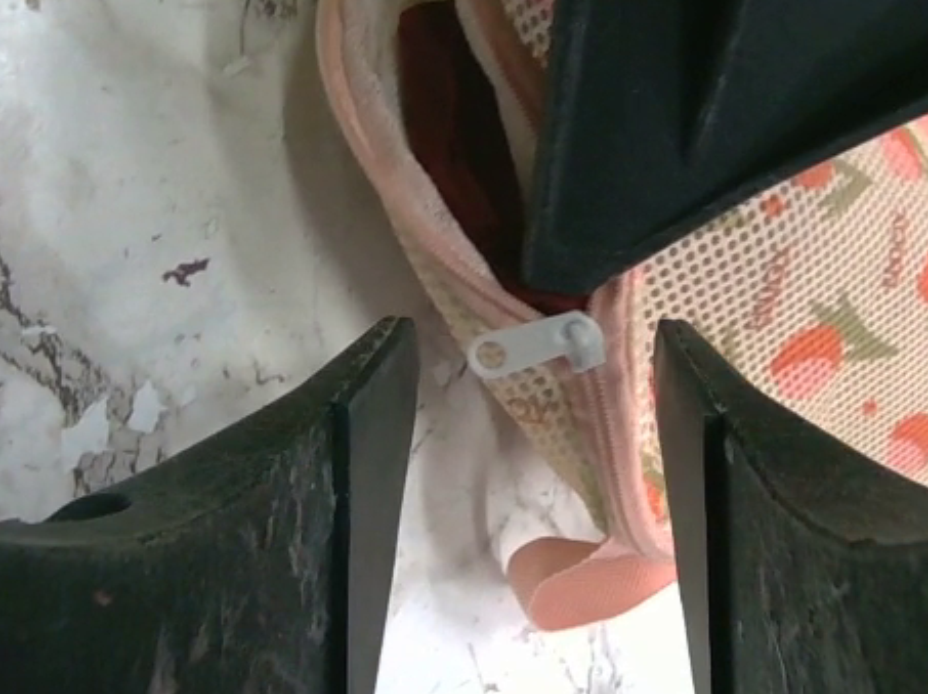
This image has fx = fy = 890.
To bring the dark maroon bra at (445, 119) over to the bag at (845, 261), does the robot need to move it down or up in the image?
Answer: down
State whether the bag at (845, 261) appears to the left or right of the gripper in the photo.
Answer: right
If the dark maroon bra at (445, 119) were picked up and set down at the bag at (845, 261), which way would it have moved across the image: left or right?
Answer: right
